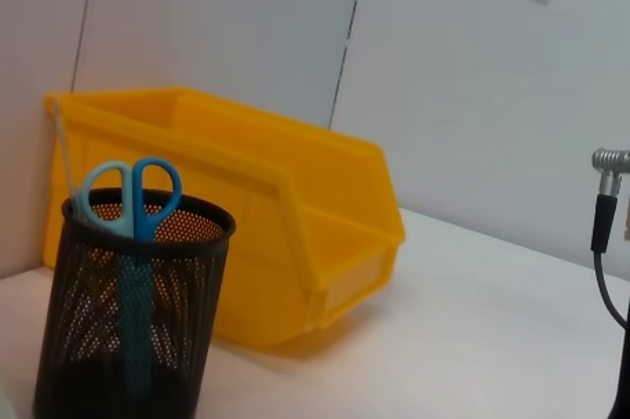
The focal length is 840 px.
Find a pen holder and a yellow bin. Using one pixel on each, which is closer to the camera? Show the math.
Pen holder: pixel (122, 316), depth: about 38.0 cm
Yellow bin: pixel (254, 219), depth: about 49.4 cm
Comparison: 38.0 < 49.4
Closer: pen holder
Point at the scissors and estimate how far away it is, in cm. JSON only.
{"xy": [126, 201], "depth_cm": 43.5}
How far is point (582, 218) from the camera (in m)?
0.865
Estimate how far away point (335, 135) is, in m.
0.621
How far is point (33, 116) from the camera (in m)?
0.539
